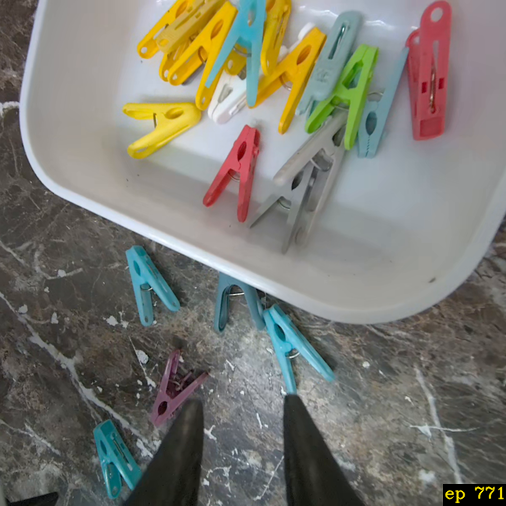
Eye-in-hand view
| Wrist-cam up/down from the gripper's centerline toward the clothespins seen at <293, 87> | Up. |
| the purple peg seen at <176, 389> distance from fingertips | 132 millimetres. |
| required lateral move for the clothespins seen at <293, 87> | Right. |
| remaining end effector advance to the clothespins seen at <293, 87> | 131 millimetres. |
